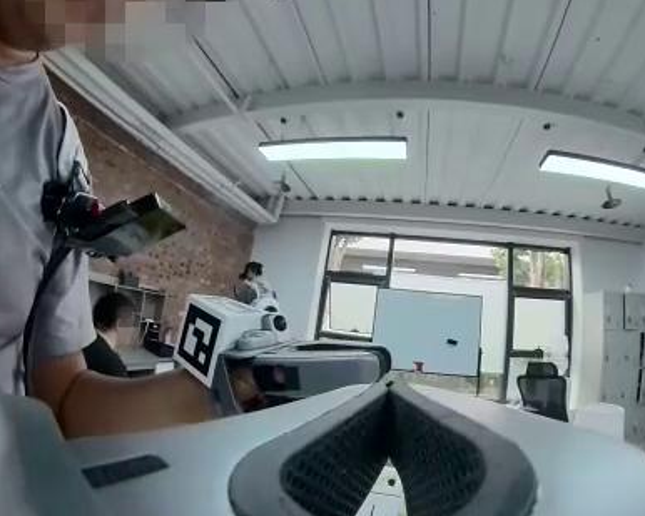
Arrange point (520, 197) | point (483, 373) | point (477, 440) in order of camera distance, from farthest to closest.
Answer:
point (483, 373) > point (520, 197) > point (477, 440)

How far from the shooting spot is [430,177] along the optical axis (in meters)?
2.473

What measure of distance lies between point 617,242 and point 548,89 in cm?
291.8

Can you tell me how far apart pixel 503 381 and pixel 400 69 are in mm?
3551

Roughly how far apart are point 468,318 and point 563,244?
1.897 m

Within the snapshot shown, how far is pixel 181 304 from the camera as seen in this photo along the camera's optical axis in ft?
9.127

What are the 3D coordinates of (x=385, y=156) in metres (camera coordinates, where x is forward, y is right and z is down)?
(1.770, 0.445, -0.770)

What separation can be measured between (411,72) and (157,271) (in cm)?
285.4

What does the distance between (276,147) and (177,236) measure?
61.89 inches

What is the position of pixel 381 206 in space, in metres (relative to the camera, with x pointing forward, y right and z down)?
(3.250, 0.771, -0.697)

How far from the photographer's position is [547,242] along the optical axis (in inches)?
99.69

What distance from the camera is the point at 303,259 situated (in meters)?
3.589

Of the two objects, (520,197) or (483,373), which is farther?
(483,373)

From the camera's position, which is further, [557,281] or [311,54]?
[557,281]

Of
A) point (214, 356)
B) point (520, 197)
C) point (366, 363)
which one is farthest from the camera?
point (520, 197)

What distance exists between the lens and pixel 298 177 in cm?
314.4

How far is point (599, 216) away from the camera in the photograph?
2010mm

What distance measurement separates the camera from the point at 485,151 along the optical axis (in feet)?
5.987

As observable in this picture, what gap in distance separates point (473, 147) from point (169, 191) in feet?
9.930

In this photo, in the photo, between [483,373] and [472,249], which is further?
[472,249]

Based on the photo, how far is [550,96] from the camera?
1044 mm

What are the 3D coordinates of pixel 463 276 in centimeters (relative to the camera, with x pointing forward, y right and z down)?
(299.7, 186.5, 25.1)

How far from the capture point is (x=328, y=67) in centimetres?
151.8
